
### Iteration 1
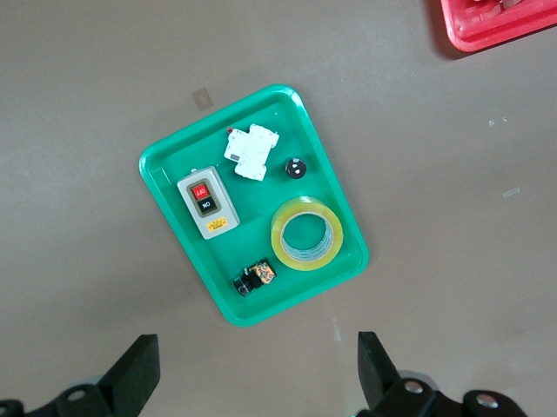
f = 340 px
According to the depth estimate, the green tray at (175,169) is 52.2 centimeters from the camera.
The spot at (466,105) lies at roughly 53.7 centimeters from the camera.

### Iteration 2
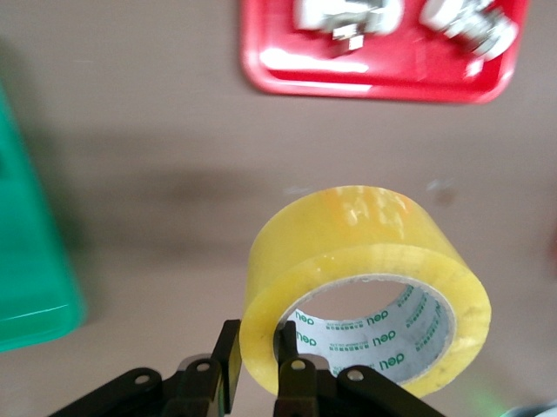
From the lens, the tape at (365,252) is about 12.2 centimeters away.
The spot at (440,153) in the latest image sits 46.9 centimeters from the camera.
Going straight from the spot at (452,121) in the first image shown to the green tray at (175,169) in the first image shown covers 44.7 centimeters.
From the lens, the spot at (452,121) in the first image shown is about 54.0 centimeters away.
